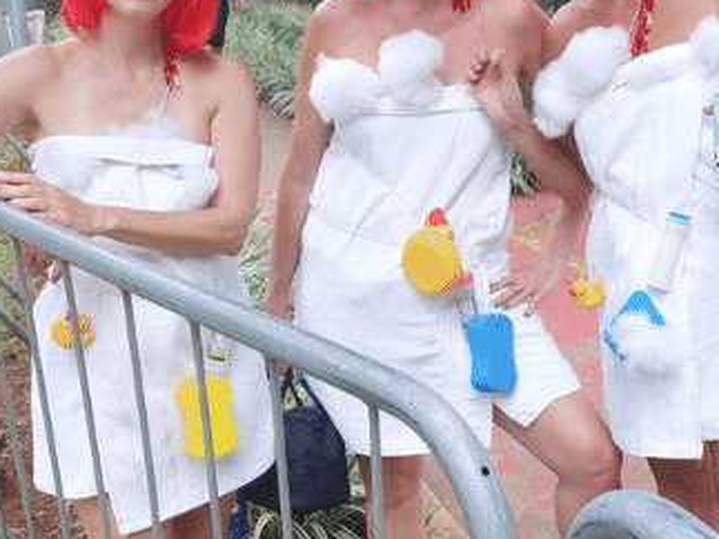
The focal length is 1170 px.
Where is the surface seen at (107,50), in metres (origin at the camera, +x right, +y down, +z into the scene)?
(-0.51, -0.45, 2.43)

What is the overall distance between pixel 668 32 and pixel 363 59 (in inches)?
25.2

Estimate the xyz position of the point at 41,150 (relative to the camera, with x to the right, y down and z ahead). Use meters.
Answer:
(-0.62, -0.23, 2.34)

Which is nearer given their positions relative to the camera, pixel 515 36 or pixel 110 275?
pixel 110 275

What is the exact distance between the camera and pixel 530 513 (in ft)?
11.7

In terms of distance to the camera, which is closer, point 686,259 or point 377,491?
point 377,491

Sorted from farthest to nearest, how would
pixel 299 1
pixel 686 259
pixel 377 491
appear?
pixel 299 1 > pixel 686 259 > pixel 377 491

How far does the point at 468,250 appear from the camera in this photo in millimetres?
2479

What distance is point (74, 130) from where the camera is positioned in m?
2.36

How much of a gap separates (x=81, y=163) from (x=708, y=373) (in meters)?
1.28

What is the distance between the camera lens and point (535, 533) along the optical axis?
11.3 feet

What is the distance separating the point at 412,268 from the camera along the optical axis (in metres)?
2.39

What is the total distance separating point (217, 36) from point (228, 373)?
856cm

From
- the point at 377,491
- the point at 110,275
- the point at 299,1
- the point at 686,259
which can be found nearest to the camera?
the point at 377,491

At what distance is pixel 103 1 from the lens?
240 cm

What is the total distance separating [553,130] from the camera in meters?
2.41

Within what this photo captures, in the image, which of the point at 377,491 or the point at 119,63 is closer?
the point at 377,491

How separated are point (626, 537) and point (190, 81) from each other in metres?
1.64

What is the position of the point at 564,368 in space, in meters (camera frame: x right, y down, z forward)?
(0.43, 0.21, 2.46)

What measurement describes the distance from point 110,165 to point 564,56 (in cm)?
93

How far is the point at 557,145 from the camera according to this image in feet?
8.46

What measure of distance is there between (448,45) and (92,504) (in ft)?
3.85

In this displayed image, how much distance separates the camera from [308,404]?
9.61 ft
